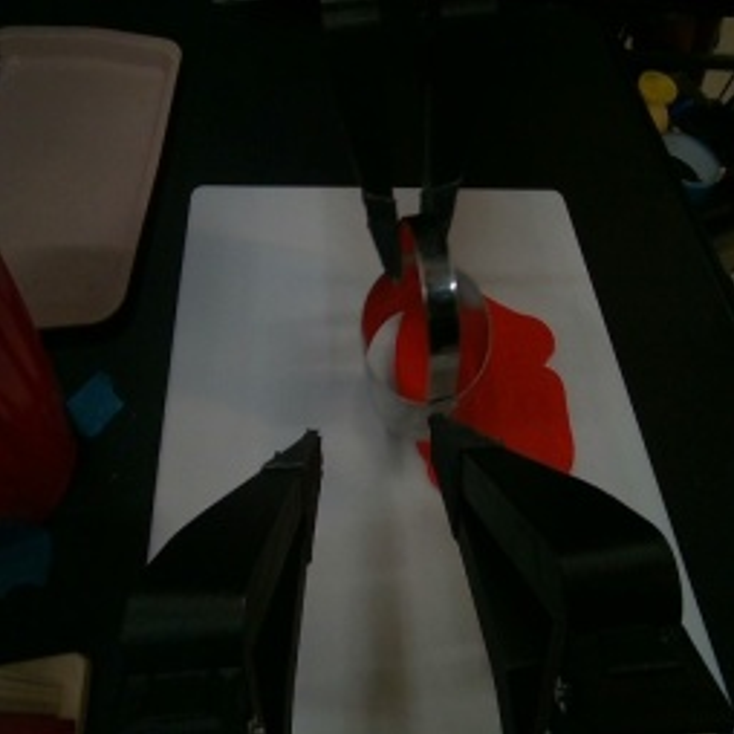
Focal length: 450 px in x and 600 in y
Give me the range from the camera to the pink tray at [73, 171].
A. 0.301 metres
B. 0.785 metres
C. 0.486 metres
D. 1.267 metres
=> A. 0.301 metres
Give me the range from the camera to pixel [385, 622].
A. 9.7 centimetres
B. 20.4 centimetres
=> B. 20.4 centimetres
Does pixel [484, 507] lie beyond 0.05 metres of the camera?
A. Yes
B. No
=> A. Yes
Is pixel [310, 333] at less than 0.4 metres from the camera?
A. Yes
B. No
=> A. Yes
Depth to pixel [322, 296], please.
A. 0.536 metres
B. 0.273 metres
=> B. 0.273 metres
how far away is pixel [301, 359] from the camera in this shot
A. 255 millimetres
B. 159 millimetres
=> A. 255 millimetres
